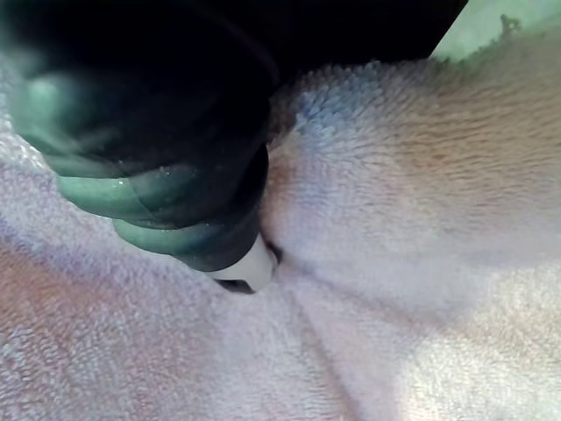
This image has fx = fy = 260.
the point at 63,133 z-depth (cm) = 5
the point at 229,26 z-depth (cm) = 6
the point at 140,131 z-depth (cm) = 5
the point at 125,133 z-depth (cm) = 5
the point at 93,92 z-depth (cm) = 5
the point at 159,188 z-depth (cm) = 6
